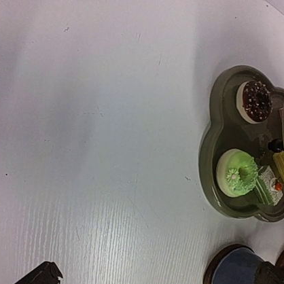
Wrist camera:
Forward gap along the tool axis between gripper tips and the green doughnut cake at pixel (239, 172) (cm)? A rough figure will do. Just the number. 22
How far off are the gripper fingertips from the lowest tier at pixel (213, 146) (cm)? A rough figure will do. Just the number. 24
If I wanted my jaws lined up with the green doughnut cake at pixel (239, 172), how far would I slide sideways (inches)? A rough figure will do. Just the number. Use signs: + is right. 5
